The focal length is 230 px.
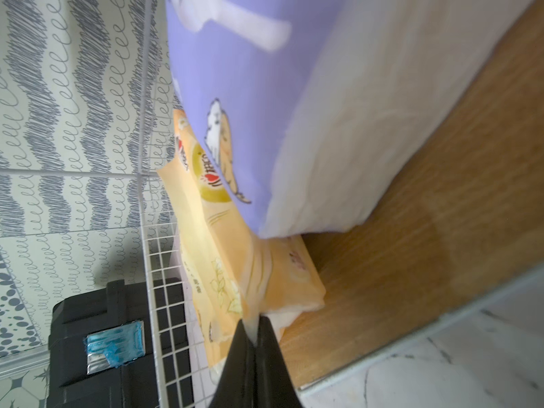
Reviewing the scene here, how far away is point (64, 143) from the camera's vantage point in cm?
27.9

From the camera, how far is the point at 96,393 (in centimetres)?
28.6

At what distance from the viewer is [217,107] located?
0.071 m

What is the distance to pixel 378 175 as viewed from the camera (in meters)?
0.075

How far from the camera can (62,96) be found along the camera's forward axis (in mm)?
248

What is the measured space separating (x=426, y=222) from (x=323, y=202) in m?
0.041

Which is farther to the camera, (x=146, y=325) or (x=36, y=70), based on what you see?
(x=146, y=325)

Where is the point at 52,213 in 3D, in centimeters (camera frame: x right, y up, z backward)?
(-34.9, -1.3, -33.1)

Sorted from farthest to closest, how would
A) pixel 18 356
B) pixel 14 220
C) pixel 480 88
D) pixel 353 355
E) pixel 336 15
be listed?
pixel 18 356 → pixel 14 220 → pixel 353 355 → pixel 480 88 → pixel 336 15

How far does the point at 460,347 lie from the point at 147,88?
36.1 centimetres

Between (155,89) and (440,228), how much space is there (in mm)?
337

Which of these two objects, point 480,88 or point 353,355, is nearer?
point 480,88

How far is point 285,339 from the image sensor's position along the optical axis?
0.144m

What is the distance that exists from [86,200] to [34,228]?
3.58 inches

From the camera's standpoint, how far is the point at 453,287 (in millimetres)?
79

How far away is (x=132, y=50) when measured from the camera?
25.5cm

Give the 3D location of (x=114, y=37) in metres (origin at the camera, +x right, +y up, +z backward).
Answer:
(-0.179, 0.176, -0.240)
